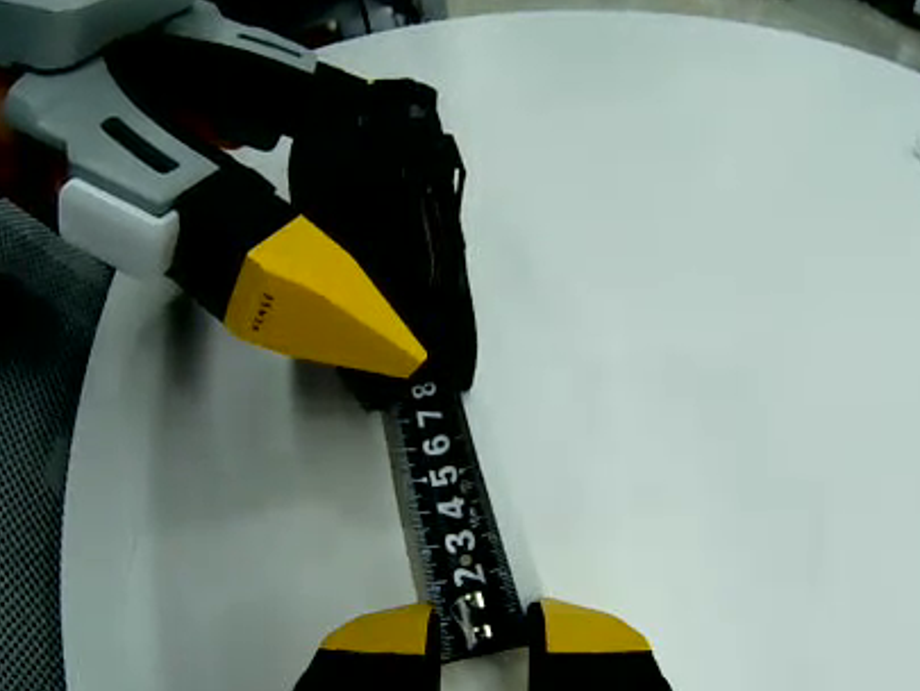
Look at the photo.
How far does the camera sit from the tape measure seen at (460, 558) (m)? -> 0.113 m
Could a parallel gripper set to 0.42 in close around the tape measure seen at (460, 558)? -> no
